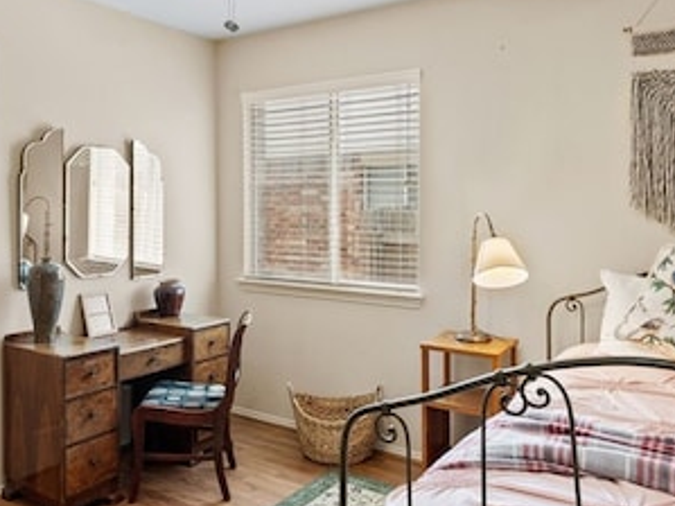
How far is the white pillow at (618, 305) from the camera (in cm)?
283.2
